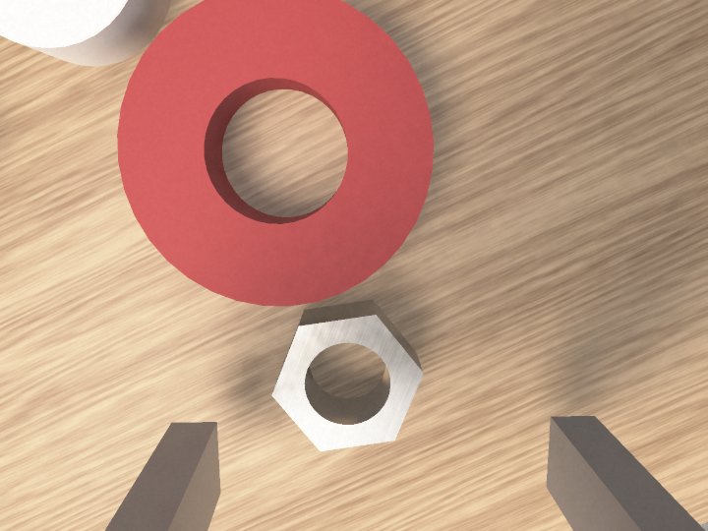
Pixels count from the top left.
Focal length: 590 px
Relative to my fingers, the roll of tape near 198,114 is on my left.
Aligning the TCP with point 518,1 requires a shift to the right.
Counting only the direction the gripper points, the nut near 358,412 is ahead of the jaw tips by 0.011 m.
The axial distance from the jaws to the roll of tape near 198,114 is 0.005 m.
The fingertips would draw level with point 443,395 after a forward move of 0.021 m.
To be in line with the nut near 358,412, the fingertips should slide 0.006 m to the left.
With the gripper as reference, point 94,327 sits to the left.
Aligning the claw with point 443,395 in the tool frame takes 0.018 m to the right and 0.005 m up.
